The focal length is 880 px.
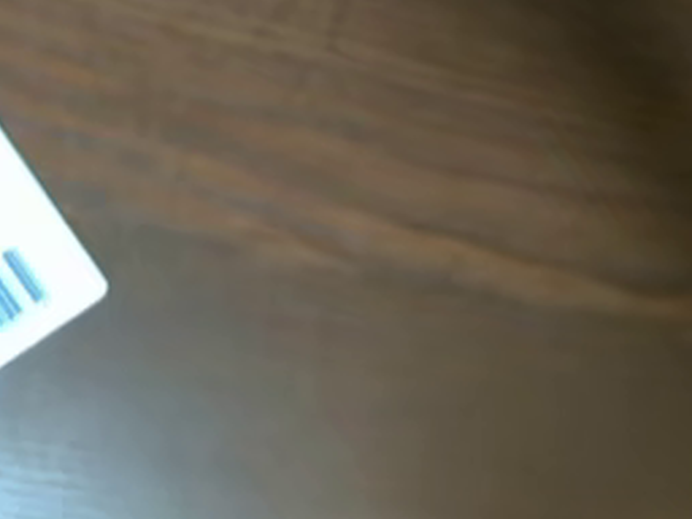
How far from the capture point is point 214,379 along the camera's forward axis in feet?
1.135

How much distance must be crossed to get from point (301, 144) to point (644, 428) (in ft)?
0.616

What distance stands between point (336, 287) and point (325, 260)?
12mm

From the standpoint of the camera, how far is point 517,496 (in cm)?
36.7

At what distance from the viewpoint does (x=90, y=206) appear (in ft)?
1.103

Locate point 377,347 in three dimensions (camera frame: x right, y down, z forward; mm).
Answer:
(13, 35, 356)

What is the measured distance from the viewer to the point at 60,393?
33.6cm

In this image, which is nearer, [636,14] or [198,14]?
[198,14]

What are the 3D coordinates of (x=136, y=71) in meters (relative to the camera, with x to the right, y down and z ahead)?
(-0.081, -0.073, 0.338)

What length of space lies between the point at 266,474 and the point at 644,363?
0.165 m

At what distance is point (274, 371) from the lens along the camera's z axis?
0.350 m

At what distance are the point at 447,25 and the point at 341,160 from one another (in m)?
0.072

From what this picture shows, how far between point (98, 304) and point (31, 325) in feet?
0.083

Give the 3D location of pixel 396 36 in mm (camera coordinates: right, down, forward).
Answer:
(21, -92, 355)

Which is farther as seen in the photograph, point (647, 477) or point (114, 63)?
point (647, 477)

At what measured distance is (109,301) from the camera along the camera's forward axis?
1.110 ft

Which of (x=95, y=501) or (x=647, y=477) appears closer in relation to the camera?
(x=95, y=501)

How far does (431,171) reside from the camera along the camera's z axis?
14.10 inches

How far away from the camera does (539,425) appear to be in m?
0.368

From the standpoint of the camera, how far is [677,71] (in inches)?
14.77

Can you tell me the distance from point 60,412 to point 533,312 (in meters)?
0.191
